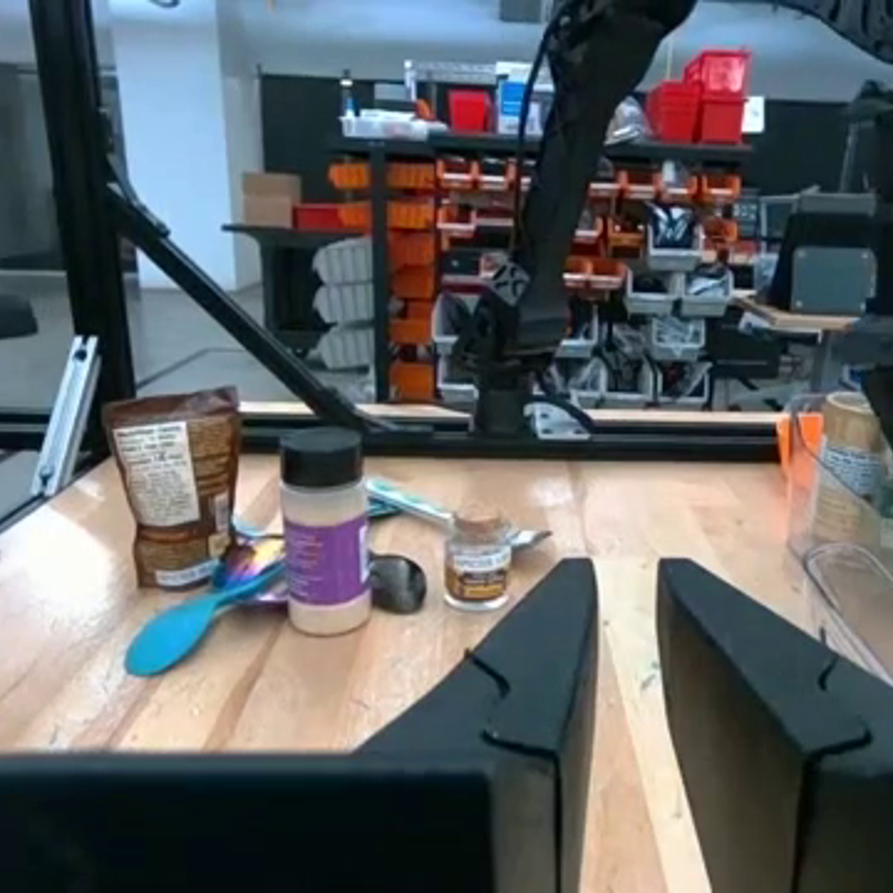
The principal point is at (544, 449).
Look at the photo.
- Can you work out the 3D position of the black lid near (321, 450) relative to the camera? Please use x right, y down, z forward and give the numbers in centimeters.
= (-11.7, -0.2, 42.1)
- Please provide the camera-relative position of the small spice jar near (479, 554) as an (x, y, z) triple in centimeters, using the convention x right, y down, z forward.
= (-3.8, 5.9, 47.2)
